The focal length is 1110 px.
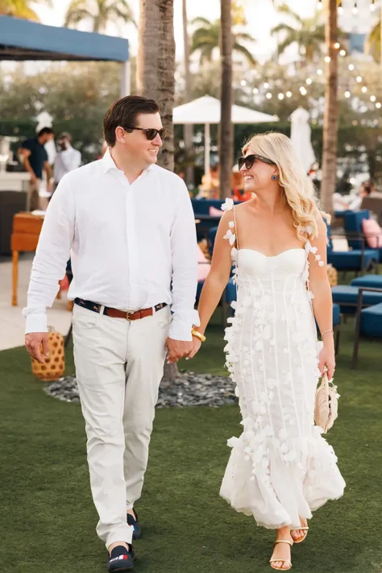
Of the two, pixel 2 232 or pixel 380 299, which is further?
pixel 2 232

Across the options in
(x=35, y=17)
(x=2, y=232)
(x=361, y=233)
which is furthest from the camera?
(x=35, y=17)

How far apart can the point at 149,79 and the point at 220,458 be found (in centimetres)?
281

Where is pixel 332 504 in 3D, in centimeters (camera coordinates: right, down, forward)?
(68, 105, 533)

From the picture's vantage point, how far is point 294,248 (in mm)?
4424

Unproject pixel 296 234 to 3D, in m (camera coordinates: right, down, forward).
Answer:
(0.42, -0.21, 4.44)

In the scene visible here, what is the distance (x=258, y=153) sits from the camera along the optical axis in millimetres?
4345

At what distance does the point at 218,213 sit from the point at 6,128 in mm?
25575

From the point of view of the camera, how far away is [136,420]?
4380mm

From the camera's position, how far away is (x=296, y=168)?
4376mm

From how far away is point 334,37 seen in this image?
19979 millimetres

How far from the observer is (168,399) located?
7549 millimetres

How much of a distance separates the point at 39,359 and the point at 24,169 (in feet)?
67.8

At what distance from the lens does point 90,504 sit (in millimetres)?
5236

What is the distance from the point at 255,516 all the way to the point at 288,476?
0.69ft

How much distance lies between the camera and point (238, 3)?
27.3m

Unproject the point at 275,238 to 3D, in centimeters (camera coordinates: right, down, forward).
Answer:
(34, -19, 443)

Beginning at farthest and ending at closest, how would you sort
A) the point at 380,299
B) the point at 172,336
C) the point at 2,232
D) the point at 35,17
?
1. the point at 35,17
2. the point at 2,232
3. the point at 380,299
4. the point at 172,336

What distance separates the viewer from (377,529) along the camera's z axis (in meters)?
4.94

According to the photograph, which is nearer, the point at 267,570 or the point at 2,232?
the point at 267,570

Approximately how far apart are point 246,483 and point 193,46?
51009mm

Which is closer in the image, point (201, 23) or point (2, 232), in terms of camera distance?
point (2, 232)

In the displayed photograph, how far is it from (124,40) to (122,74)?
54 cm
